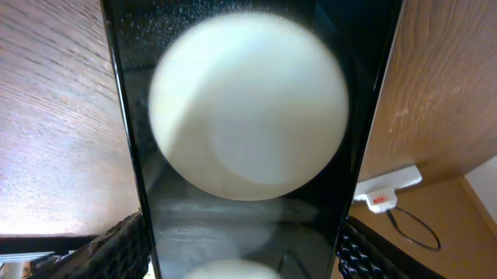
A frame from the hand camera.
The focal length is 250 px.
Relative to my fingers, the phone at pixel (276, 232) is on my right.
